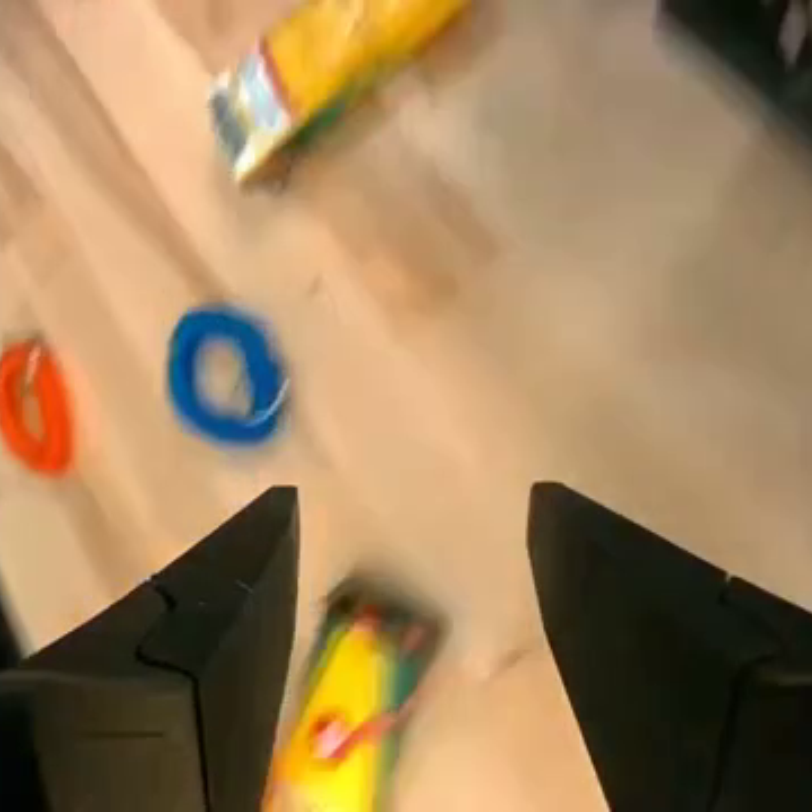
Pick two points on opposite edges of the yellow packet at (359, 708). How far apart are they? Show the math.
Physical span ≈ 3.2 cm
Opposite edges: (303, 690), (405, 724)
Span in pixels = √((405 − 303)² + (724 − 690)²) = 108 px
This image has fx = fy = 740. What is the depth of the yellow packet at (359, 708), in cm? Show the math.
Distance from the camera = focal length × physical span ÷ span in pixels = 740 × 3.2 ÷ 108 = 21.9 cm
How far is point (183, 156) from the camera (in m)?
0.279
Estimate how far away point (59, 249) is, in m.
0.320
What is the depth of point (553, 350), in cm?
19.9
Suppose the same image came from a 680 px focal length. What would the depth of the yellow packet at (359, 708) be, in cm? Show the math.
Distance from the camera = focal length × physical span ÷ span in pixels = 680 × 3.2 ÷ 108 = 20.1 cm
